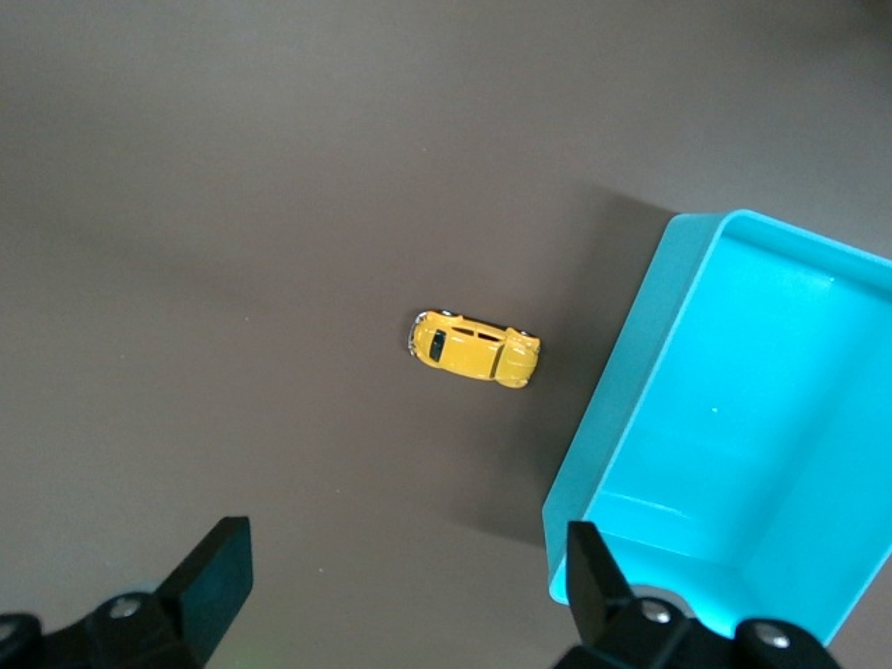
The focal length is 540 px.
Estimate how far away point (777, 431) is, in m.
0.487
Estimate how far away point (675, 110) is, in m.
0.408
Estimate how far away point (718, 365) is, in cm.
46.9
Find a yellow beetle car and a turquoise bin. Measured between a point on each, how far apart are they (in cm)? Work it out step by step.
Yellow beetle car: pixel (450, 342), depth ≈ 43.5 cm
Turquoise bin: pixel (729, 459), depth ≈ 49.5 cm
Offset across the image ≈ 28.0 cm
Depth offset = 49.5 − 43.5 = 6.0 cm
Distance = √(offset across the image² + depth offset²) = √(28.0² + 6.0²) = 28.6 cm
